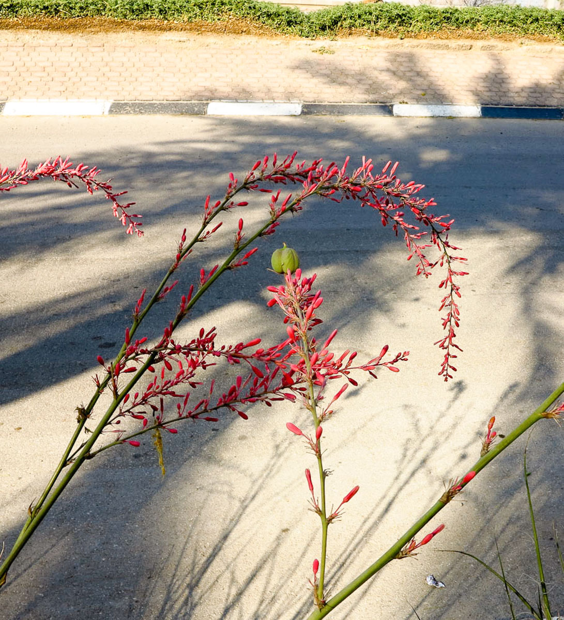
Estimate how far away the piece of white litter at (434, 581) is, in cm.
323.8
